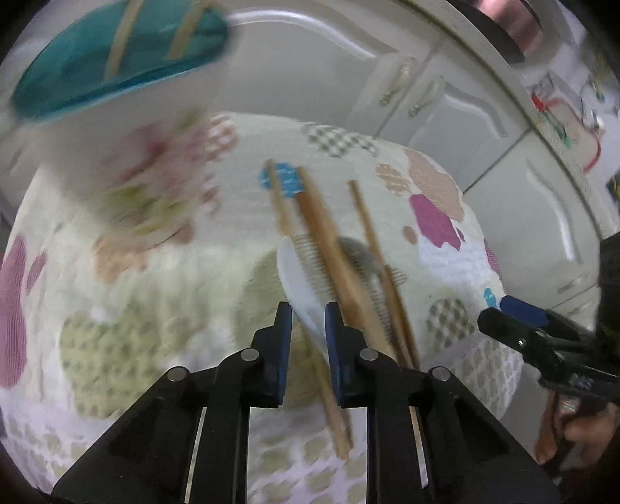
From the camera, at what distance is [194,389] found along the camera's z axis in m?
0.066

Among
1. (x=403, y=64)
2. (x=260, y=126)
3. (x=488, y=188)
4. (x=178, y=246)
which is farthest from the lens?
(x=488, y=188)

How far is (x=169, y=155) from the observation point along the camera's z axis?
0.084m

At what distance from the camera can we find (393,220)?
8.84 inches

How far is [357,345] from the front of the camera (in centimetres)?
8.7

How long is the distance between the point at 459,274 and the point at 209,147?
28.5 cm

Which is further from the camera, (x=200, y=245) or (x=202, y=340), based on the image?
(x=200, y=245)

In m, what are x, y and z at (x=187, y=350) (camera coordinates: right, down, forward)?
(-0.067, 0.055, 0.115)

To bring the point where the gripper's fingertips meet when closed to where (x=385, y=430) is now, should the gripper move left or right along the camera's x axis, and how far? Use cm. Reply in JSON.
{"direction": "right", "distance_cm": 2.1}

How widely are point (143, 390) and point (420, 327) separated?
0.664ft

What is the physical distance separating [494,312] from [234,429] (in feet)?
0.525

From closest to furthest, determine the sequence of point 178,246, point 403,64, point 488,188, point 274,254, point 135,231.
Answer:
point 135,231, point 178,246, point 274,254, point 403,64, point 488,188

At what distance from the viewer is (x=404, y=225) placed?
0.227m

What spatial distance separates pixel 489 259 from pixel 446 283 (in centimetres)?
13.1

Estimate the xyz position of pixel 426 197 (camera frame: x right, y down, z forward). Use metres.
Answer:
(0.151, -0.071, 0.271)

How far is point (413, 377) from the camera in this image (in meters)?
0.071

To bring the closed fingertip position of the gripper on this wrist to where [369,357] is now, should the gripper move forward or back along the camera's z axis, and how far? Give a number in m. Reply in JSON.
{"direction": "back", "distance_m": 0.053}

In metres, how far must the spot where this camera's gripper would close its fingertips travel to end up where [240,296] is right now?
0.042

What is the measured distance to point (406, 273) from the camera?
19.7cm

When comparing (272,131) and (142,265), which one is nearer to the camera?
(142,265)

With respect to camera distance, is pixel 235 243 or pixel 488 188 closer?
pixel 235 243

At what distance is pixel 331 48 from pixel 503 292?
41.5 cm

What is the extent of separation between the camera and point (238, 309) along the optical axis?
0.137 m

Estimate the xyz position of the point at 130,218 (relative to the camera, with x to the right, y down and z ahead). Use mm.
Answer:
(-90, -18, 97)

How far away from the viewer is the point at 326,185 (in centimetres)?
21.4

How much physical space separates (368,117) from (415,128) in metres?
0.116

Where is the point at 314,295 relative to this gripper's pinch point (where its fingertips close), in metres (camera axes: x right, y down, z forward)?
(0.006, -0.007, 0.025)
